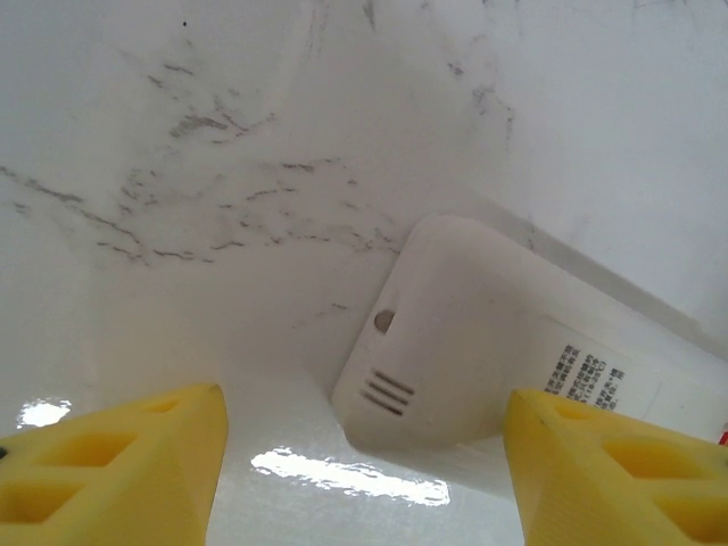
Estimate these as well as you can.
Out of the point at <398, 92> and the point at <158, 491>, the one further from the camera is the point at <398, 92>.
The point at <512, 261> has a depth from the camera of 9 cm.
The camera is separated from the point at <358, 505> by 11 cm.
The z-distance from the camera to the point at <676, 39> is 11 cm.
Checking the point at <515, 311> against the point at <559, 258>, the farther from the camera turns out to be the point at <559, 258>.
